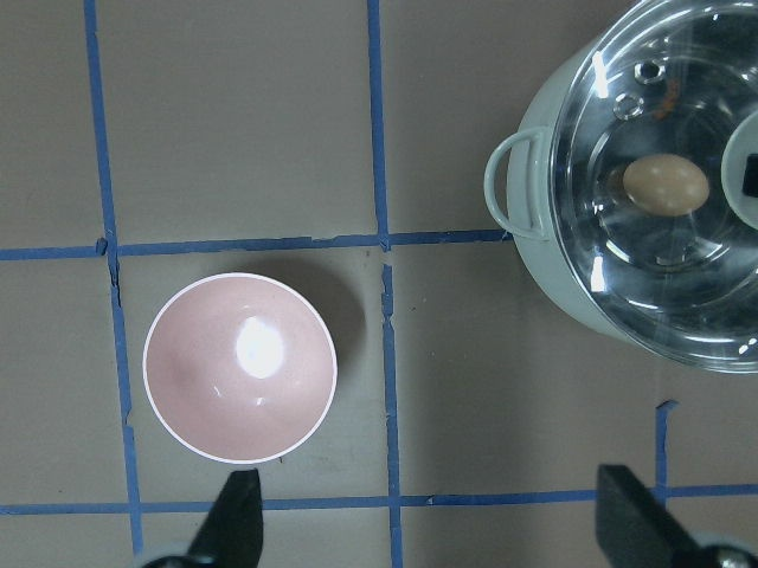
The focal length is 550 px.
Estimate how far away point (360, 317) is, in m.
0.48
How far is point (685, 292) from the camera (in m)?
0.42
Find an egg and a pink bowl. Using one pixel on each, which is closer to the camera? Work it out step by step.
Egg: at (665, 184), depth ≈ 38.0 cm
Pink bowl: at (241, 360), depth ≈ 47.8 cm
Compare the depths: 38.0 < 47.8
Closer to the camera: egg
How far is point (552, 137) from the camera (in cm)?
33.7
